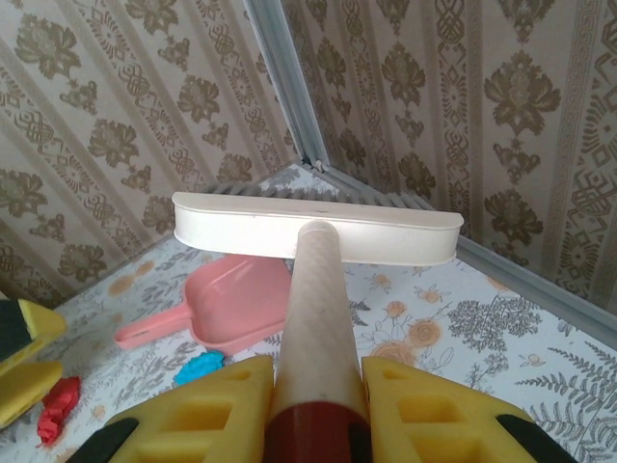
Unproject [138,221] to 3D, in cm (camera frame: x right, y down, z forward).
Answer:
(-28.1, -1.6, 60.8)

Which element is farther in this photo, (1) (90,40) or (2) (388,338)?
(1) (90,40)

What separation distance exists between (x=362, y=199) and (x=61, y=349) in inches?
18.67

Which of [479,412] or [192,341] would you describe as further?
[192,341]

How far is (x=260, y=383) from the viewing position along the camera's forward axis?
0.078 metres

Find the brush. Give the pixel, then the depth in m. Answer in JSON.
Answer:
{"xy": [313, 227], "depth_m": 0.178}

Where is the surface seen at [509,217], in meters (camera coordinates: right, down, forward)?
(0.212, -0.015, 0.400)

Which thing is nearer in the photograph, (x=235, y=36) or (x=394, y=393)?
(x=394, y=393)

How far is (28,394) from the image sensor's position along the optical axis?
32.6 cm

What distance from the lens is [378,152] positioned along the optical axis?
1.813 feet

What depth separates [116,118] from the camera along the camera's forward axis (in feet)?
1.744

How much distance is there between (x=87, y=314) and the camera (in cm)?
51.9

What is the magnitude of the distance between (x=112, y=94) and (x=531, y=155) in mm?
523

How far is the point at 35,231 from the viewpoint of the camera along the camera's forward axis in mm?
535

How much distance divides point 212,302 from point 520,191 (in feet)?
1.195

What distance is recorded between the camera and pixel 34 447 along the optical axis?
38.3cm

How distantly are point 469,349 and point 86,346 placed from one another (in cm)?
45.0

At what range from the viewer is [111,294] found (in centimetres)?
53.9
